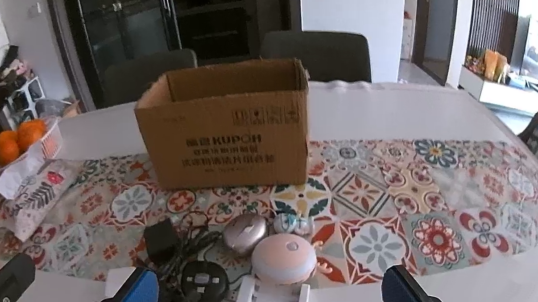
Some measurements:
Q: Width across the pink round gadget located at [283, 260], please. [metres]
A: ~0.070 metres
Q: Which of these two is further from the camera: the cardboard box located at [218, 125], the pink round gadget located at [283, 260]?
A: the cardboard box
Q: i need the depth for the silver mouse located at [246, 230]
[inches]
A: ~12.7 inches
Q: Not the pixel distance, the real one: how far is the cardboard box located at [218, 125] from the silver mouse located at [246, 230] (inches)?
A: ~5.3 inches
